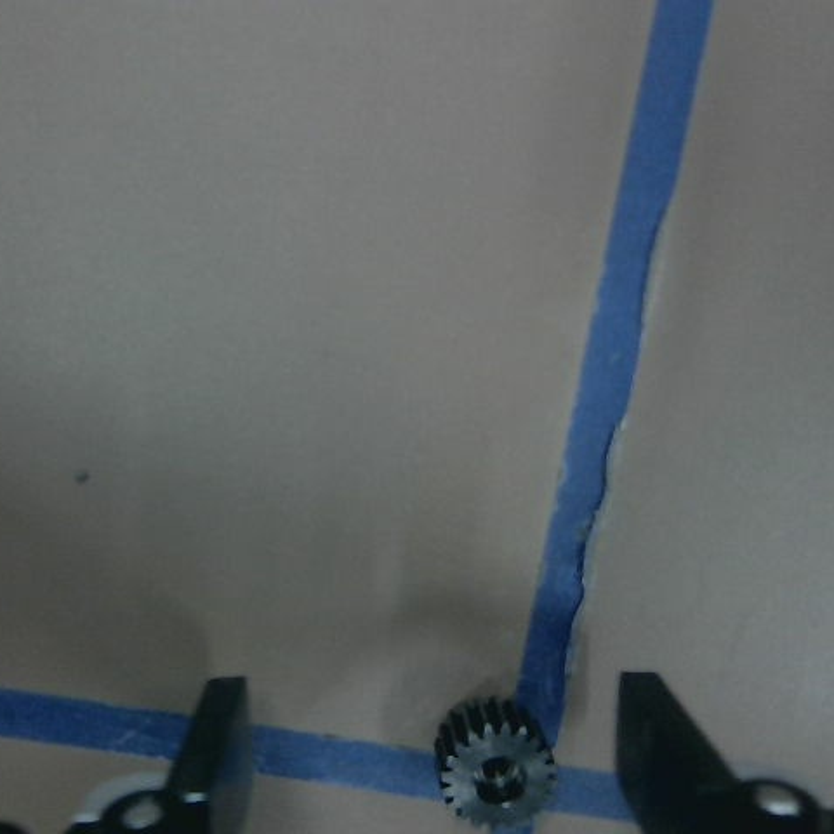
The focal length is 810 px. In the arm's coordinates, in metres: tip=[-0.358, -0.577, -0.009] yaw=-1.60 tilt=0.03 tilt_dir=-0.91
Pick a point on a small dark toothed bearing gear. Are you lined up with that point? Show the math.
Small dark toothed bearing gear: pixel (496, 765)
Spot straight below the gripper: (430, 709)
Gap right in the picture ~ 0.011 m
Gap up in the picture ~ -0.007 m
Picture right, in the arm's axes = (cos(yaw), sin(yaw)) = (cos(-1.60), sin(-1.60)) = (-0.029, -1.000)
Picture up, in the arm's axes = (-sin(yaw), cos(yaw)) = (1.000, -0.029)
Move = gap right * picture right + gap up * picture up = 0.011 * (-0.029, -1.000) + (-0.007) * (1.000, -0.029) = (-0.007, -0.011) m
New position = tip + move = (-0.358, -0.577) + (-0.007, -0.011) = (-0.365, -0.588) m
Distance to move = sqrt((-0.007)**2 + (-0.011)**2) = 0.013 m
Lined up (within 0.02 m)? 0.013 < 0.02, so yes
